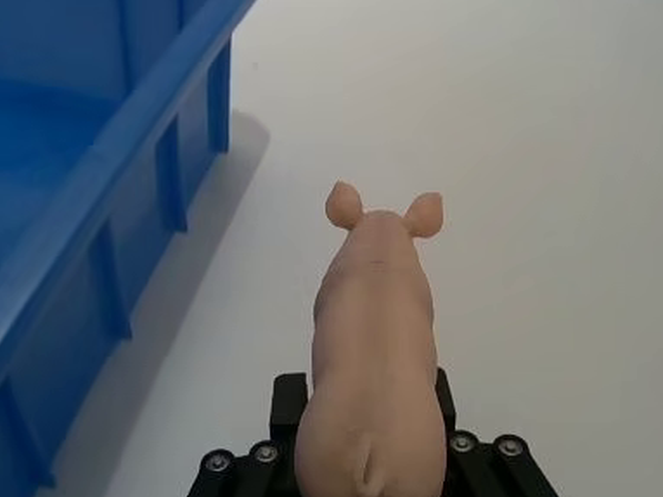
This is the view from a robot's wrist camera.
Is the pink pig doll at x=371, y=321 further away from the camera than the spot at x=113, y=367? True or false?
False

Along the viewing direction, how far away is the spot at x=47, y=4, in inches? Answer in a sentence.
From where the picture was taken, the spot at x=47, y=4 is about 10.2 in away.

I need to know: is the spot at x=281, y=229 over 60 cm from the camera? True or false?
False

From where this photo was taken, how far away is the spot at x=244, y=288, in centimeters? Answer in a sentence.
The z-distance from the camera to the spot at x=244, y=288 is 23.1 cm.

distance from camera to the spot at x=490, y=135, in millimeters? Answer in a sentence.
From the lens, the spot at x=490, y=135 is about 310 mm away.

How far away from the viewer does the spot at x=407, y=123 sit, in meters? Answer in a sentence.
From the lens, the spot at x=407, y=123 is about 0.308 m away.

